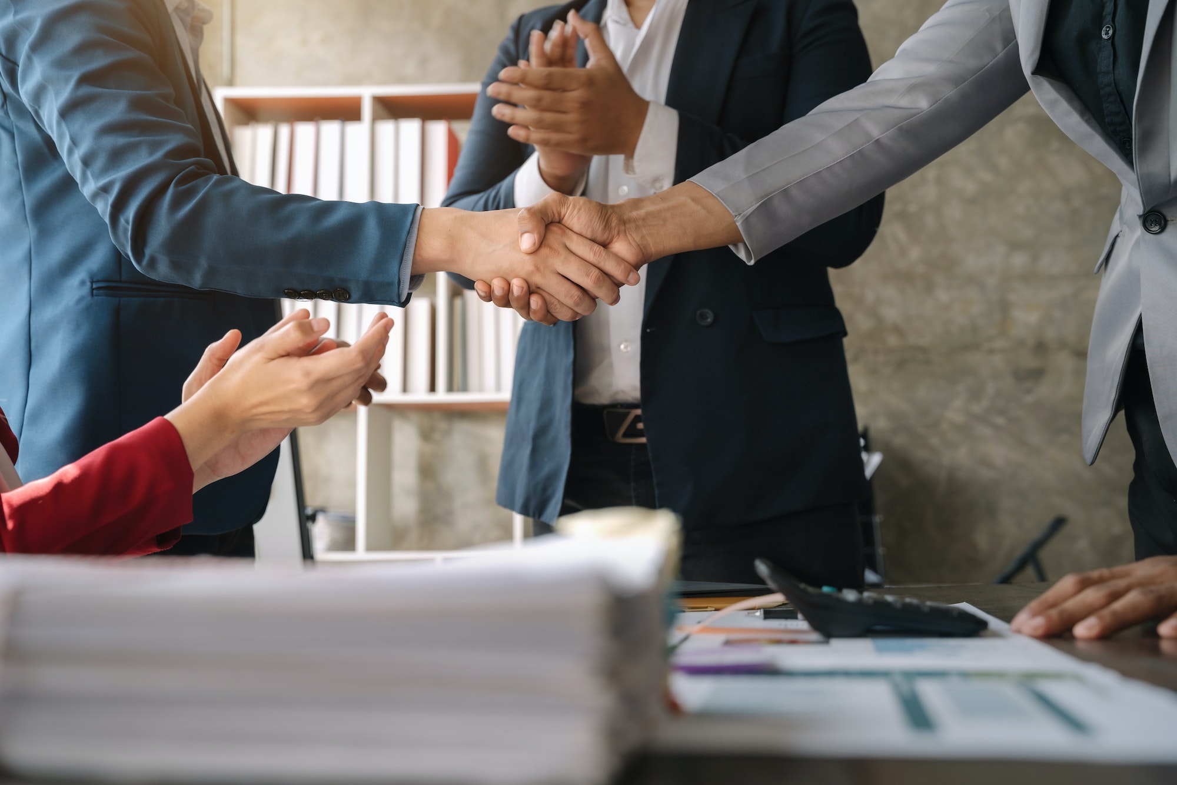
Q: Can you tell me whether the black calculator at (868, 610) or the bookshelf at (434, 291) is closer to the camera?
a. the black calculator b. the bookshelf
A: a.
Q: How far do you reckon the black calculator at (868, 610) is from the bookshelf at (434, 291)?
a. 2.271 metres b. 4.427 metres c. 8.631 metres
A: a.
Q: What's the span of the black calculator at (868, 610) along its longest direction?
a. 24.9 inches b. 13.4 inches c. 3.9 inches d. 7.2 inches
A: d.
